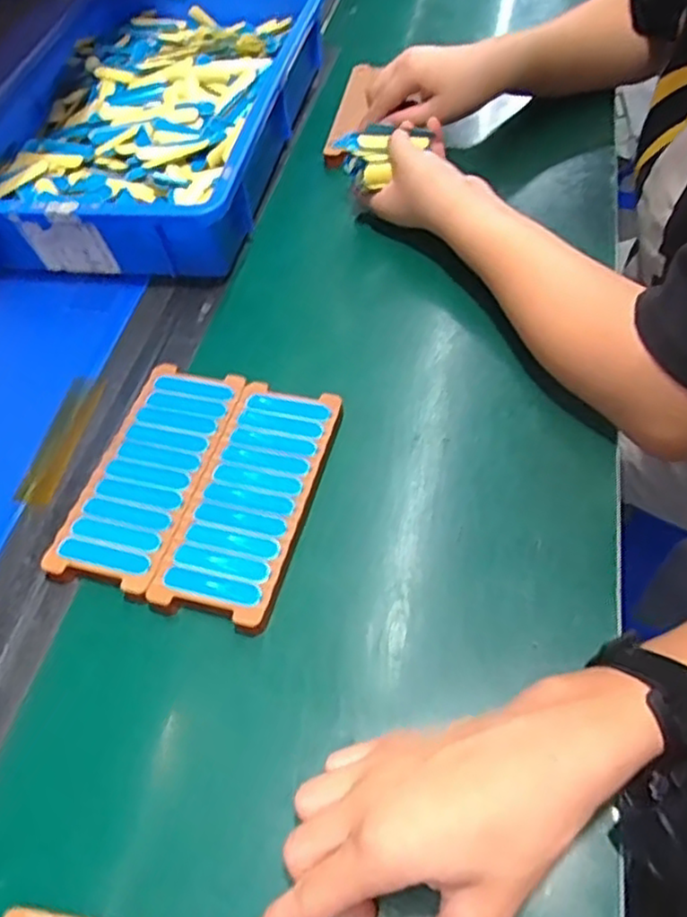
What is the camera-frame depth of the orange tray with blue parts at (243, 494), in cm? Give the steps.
Edges: (326, 393), (238, 629)
True span across the view ≈ 16.6 cm
Span in the image = √((326 - 238)² + (629 - 393)²) = 252 px
Focal length ≈ 700 px
Depth = focal length · true span / span in the image = 700 · 16.6 / 252 = 46.1 cm
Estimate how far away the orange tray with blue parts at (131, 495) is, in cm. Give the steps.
Edges: (41, 569), (244, 380)
True span across the view ≈ 19.0 cm
Span in the image = √((244 - 41)² + (569 - 380)²) = 277 px
Depth = focal length · true span / span in the image = 700 · 19.0 / 277 = 48.0 cm
